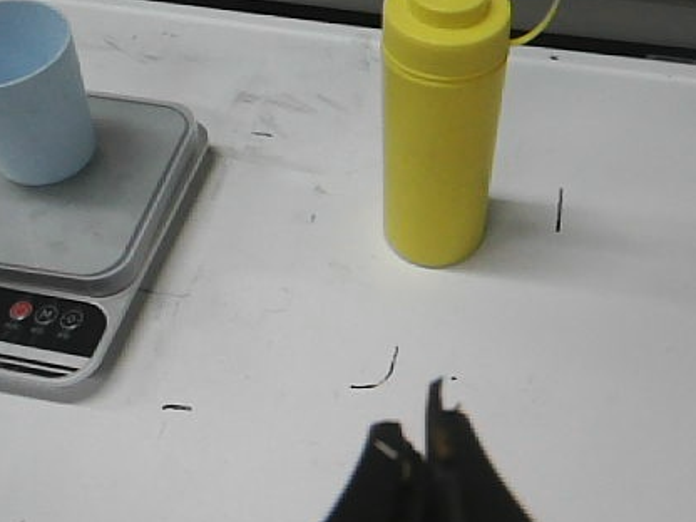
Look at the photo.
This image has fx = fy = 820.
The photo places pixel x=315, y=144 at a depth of 57 centimetres.
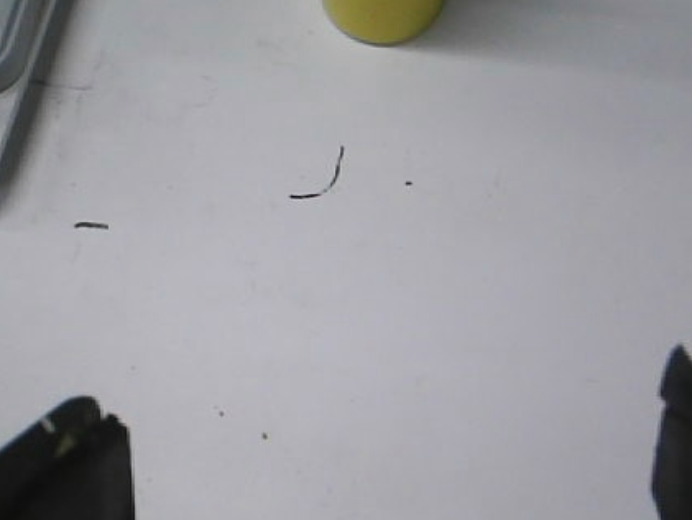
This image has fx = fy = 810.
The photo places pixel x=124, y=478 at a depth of 12 centimetres.
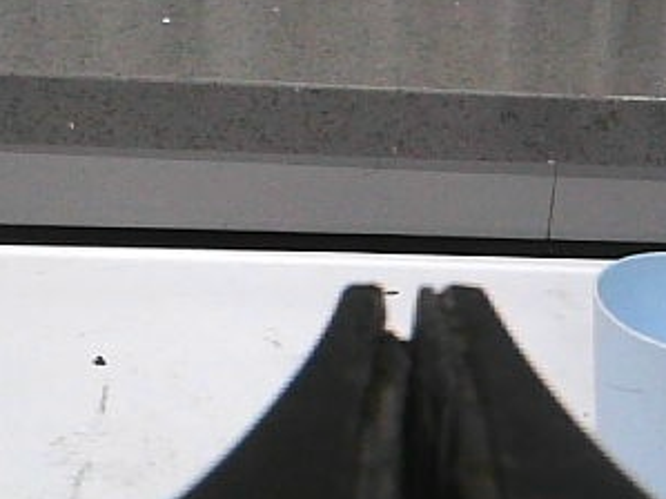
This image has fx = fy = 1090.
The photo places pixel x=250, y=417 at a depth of 47 centimetres.
